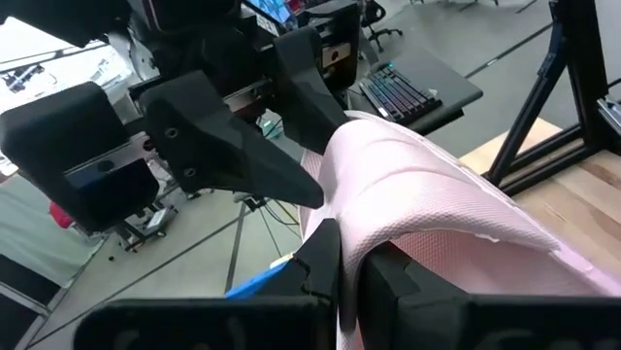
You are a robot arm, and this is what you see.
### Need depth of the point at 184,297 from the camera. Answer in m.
2.922 m

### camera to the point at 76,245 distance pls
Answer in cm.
531.6 cm

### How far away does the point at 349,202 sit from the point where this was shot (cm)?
10.0 cm

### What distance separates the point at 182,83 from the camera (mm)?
125 mm

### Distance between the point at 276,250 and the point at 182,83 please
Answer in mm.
2617 mm

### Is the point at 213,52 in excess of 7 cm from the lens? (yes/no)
yes

